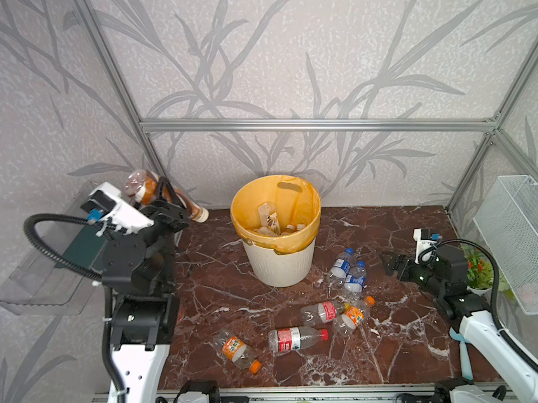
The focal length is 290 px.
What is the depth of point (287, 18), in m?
0.752
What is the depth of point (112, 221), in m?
0.440
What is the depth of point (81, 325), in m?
0.744
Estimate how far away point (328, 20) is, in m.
0.756
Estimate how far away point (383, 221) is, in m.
1.189
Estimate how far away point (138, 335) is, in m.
0.414
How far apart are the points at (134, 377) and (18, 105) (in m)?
0.598
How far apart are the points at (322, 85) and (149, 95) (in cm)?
54.3
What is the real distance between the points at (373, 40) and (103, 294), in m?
0.878
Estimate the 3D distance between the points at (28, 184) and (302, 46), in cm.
74.3
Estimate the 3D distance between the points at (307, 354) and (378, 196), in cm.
71.9
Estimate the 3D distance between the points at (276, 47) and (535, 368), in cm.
92.8
